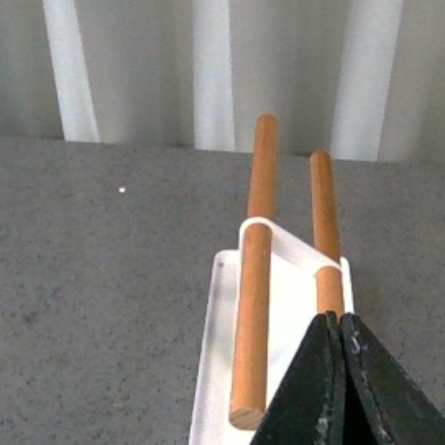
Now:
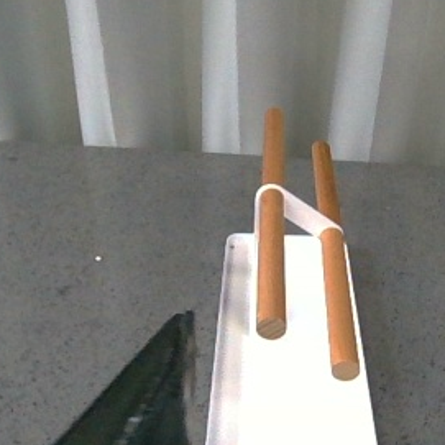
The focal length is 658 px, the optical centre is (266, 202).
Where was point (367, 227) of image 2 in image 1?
[372, 241]
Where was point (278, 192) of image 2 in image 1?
[265, 228]
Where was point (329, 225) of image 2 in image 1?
[325, 263]
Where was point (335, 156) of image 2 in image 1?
[339, 160]
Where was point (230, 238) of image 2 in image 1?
[219, 255]
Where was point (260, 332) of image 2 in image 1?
[234, 423]
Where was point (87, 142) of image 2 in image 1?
[68, 137]
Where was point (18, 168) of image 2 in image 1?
out of view
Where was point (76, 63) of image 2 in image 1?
[53, 52]
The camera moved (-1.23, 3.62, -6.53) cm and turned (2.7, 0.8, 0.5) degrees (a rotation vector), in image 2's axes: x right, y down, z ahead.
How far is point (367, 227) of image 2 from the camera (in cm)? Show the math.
In image 1: (372, 241)
Lens distortion: small
Without the rotation = (372, 241) rotated by (-2.7, -0.8, -0.5) degrees = (363, 271)
Disparity in y = 271 - 227 = 44 px
Pixels from centre = 271 - 202 = 69 px
Depth = (focal length * move down - pixels from centre * move ahead) / disparity = (658 * 3.62 - 69 * (-6.53)) / 44 = (2381.96 - (-450.57)) / 44 = 2832.53 / 44 = 64.4 cm
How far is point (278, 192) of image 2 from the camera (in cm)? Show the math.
In image 1: (265, 228)
Lens distortion: small
Without the rotation = (265, 228) rotated by (-2.7, -0.8, -0.5) degrees = (256, 259)
Disparity in y = 259 - 192 = 67 px
Pixels from centre = 259 - 202 = 57 px
Depth = (focal length * move down - pixels from centre * move ahead) / disparity = (658 * 3.62 - 57 * (-6.53)) / 67 = (2381.96 - (-372.21)) / 67 = 2754.17 / 67 = 41.1 cm
